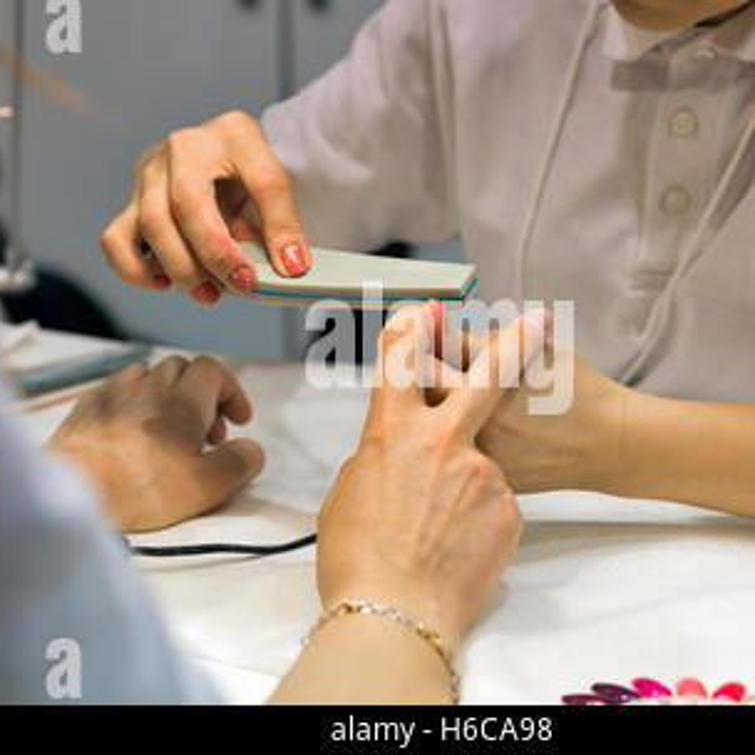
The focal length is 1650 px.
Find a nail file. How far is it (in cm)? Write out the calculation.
Location: (358, 279)
Endpoints: (257, 274), (475, 281)
Size in pixels = √((475 - 257)² + (281 - 274)²) = 218 px
Actual size ≈ 11.8 cm
Distance = focal length · actual size / size in pixels = 1650 · 11.8 / 218 = 89.3 cm
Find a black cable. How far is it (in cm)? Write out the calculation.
Location: (222, 550)
Endpoints: (132, 552), (316, 542)
Size in pixels = √((316 - 132)² + (552 - 542)²) = 184 px
Actual size ≈ 10.4 cm
Distance = focal length · actual size / size in pixels = 1650 · 10.4 / 184 = 93.3 cm
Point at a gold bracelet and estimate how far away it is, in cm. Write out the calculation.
Location: (403, 622)
Endpoints: (334, 607), (460, 679)
Size in pixels = √((460 - 334)² + (679 - 607)²) = 145 px
Actual size ≈ 7.2 cm
Distance = focal length · actual size / size in pixels = 1650 · 7.2 / 145 = 81.9 cm
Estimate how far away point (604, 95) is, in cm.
94.2
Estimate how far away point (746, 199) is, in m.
0.89
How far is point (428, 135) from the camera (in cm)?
107.2
